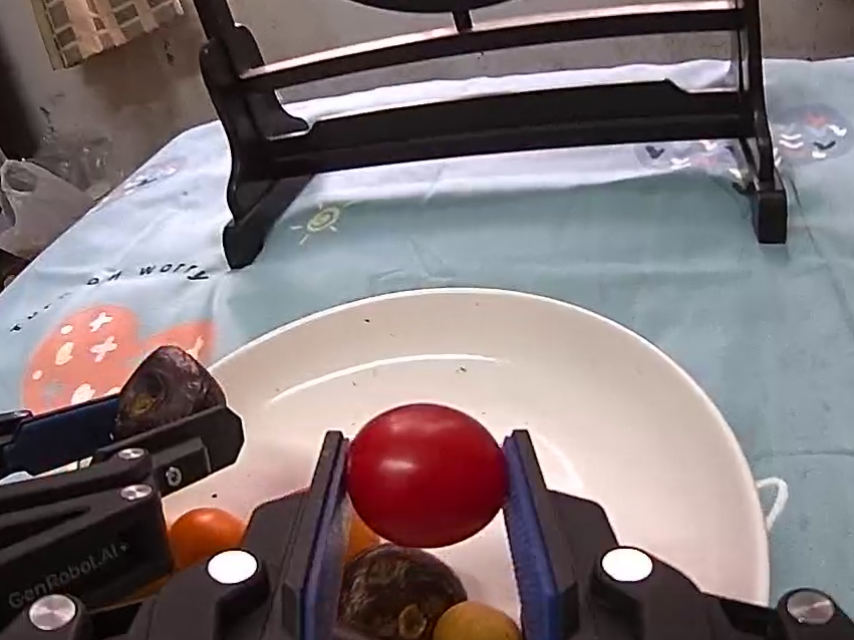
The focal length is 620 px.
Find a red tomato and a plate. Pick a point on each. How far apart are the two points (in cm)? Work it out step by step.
Red tomato: pixel (425, 473), depth ≈ 10.5 cm
Plate: pixel (626, 433), depth ≈ 21.8 cm
Offset in the image plane ≈ 7.6 cm
Depth offset = 21.8 - 10.5 = 11.3 cm
Straight-line distance = √(offset in the image plane² + depth offset²) = √(7.6² + 11.3²) = 13.6 cm
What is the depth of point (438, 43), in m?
0.357
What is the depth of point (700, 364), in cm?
25.3
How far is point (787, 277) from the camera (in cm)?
27.8
